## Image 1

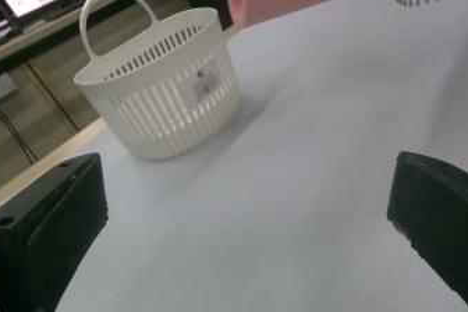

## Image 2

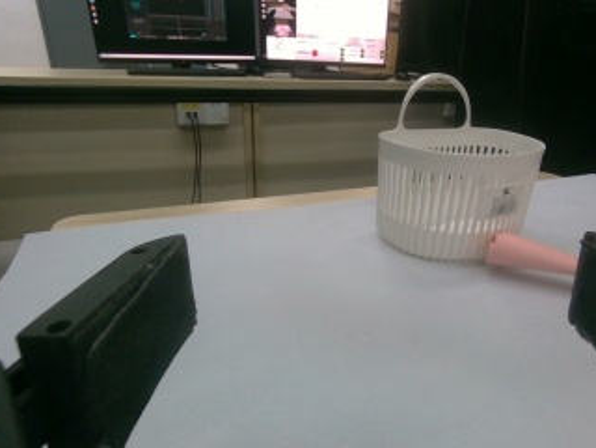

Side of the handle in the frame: right.
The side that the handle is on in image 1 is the left.
